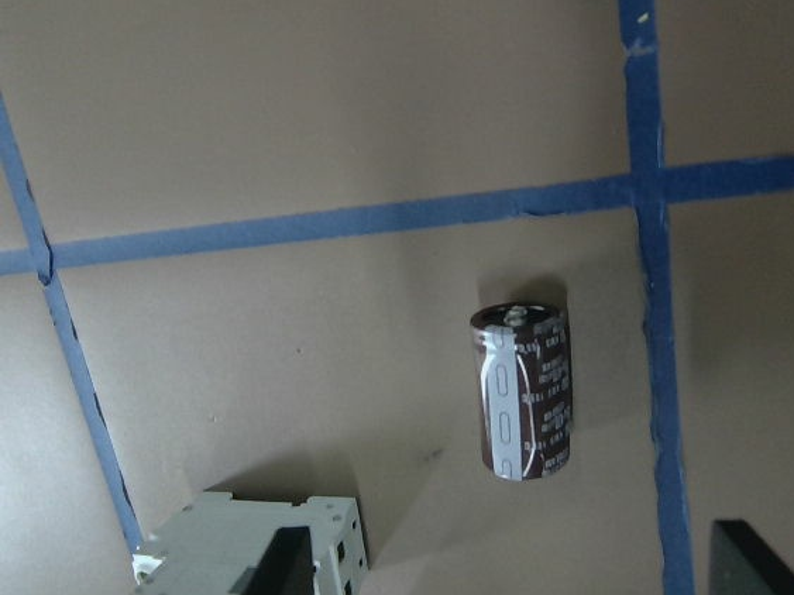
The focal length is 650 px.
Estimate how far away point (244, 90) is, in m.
0.223
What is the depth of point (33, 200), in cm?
25.8
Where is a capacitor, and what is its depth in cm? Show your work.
Pixel: (522, 341)
Edges: (517, 304), (532, 478)
Apparent span = sqrt((532 - 517)^2 + (478 - 304)^2) = 175 px
True span: about 5.6 cm
Depth = focal length * true span / apparent span = 650 * 5.6 / 175 = 20.8 cm
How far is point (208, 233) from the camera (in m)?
0.243
